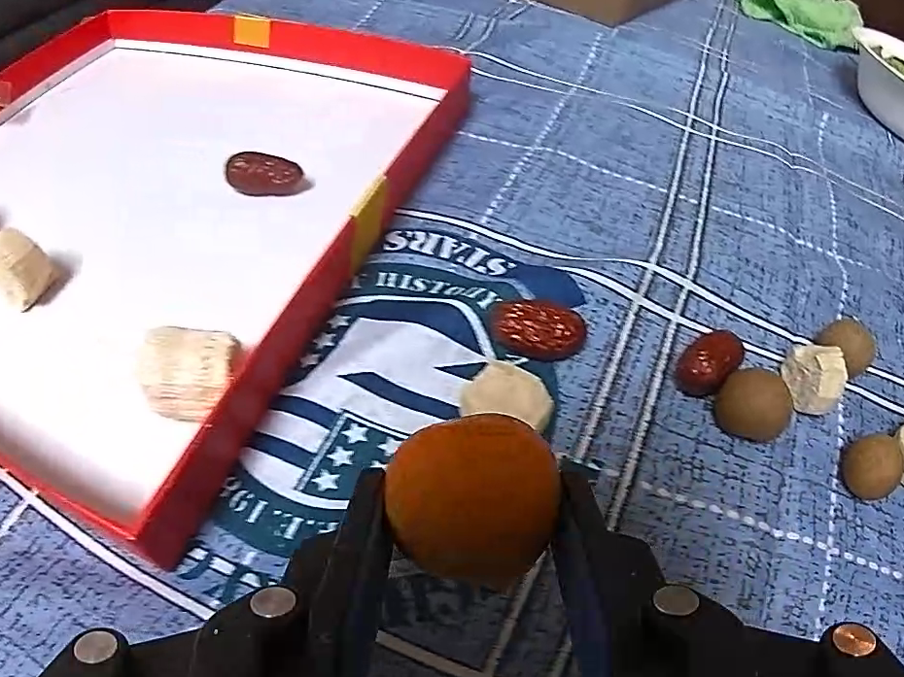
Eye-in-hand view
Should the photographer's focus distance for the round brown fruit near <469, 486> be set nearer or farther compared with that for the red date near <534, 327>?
nearer
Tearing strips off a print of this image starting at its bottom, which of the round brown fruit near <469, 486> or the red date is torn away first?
the round brown fruit
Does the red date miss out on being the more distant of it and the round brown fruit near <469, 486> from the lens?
no
